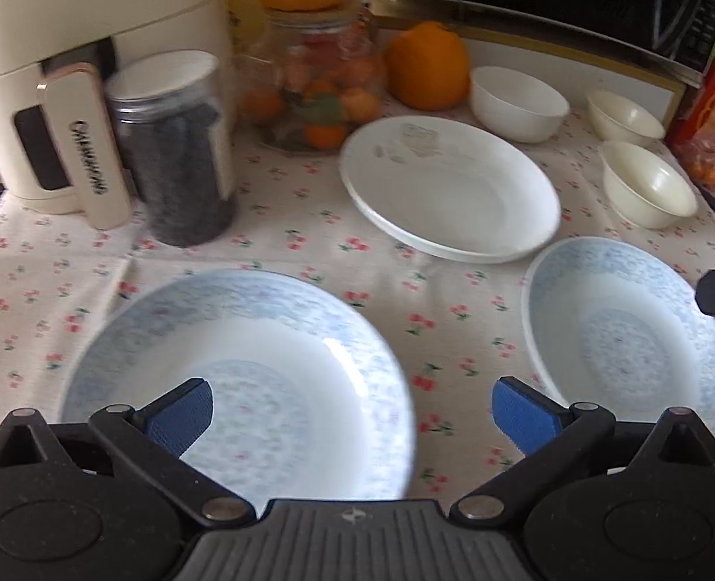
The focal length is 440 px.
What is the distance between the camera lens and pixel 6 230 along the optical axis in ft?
0.96

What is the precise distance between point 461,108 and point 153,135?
1.153 feet

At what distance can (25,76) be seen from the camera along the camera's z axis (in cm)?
20.1

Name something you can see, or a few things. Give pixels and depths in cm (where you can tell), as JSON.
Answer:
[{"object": "white plate", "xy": [449, 187], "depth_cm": 35.3}, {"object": "white bowl", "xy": [519, 103]}, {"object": "dark-filled jar", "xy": [175, 152], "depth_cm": 23.8}, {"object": "cream air fryer", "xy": [76, 59], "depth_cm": 19.7}, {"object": "glass fruit jar", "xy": [315, 88]}]

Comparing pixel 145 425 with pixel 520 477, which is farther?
pixel 145 425

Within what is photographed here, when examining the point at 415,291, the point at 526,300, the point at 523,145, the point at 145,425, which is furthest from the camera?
the point at 523,145

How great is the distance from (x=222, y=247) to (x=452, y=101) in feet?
0.97

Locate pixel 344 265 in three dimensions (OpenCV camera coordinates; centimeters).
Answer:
(-0.9, -1.7, 29.1)

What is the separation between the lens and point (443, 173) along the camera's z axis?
1.195ft

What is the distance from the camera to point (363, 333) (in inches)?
8.88

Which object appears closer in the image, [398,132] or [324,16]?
[324,16]

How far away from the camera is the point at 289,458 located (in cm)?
20.3

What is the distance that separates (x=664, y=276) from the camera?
27.8 cm

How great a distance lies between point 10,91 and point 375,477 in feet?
1.10

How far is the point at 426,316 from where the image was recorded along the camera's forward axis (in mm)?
270

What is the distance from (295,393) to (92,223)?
0.18 metres

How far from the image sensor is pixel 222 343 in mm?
239

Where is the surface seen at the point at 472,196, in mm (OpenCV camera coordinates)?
(96, -78, 350)
